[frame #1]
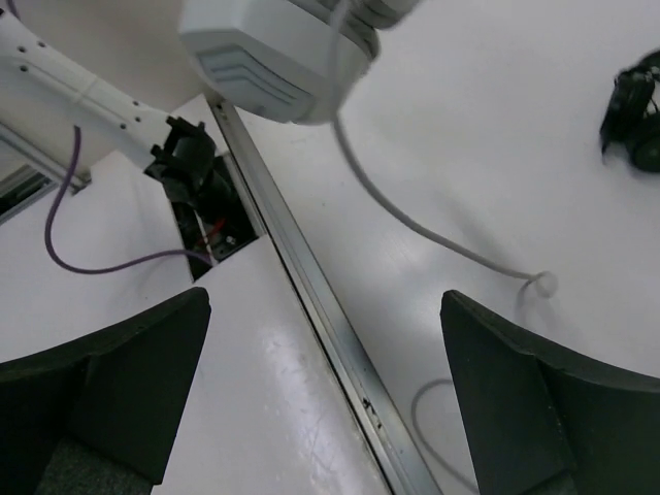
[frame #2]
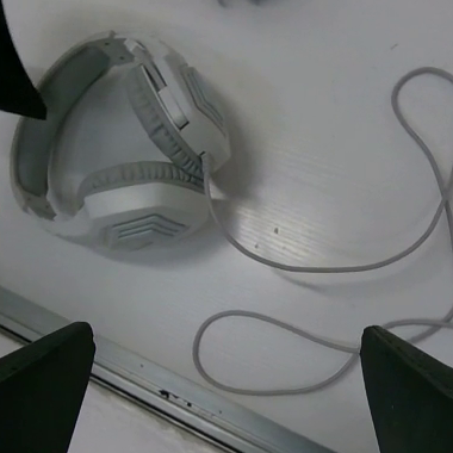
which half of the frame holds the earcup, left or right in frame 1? right
